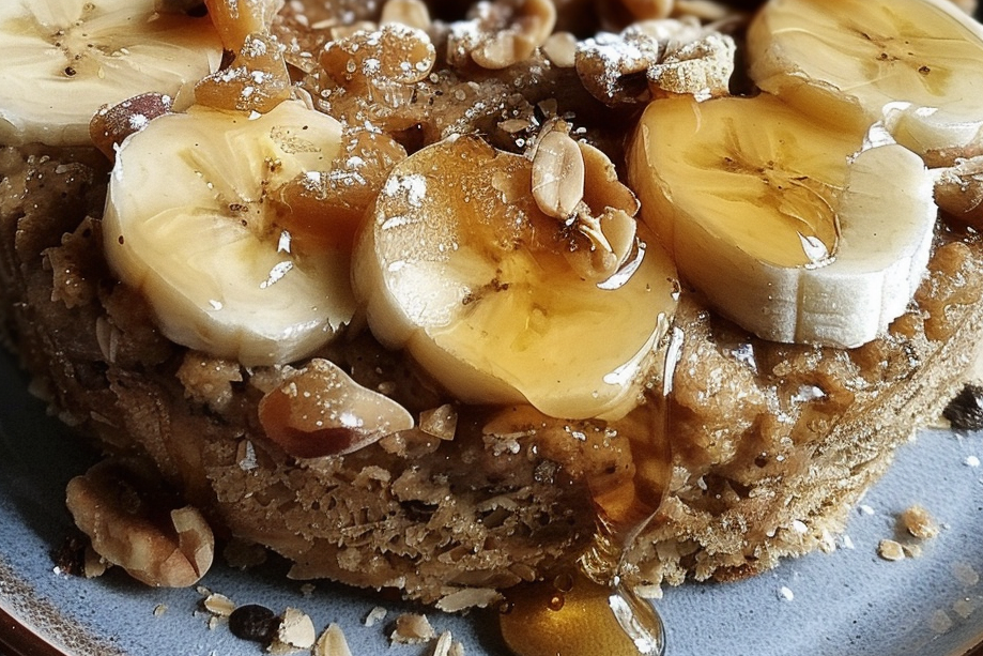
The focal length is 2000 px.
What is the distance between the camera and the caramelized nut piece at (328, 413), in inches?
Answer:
Somewhere near 7.1 inches.
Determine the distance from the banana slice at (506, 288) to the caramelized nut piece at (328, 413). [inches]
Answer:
Estimated: 0.8 inches.
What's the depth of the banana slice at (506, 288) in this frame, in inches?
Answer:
Looks like 7.3 inches.
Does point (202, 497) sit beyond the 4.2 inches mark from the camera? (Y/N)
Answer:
Y
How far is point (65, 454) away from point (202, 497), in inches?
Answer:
I get 0.8 inches.
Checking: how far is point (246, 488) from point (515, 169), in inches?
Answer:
Just about 1.6 inches.
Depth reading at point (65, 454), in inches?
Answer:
I'd estimate 8.2 inches.
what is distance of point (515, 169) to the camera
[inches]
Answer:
7.6 inches, roughly.
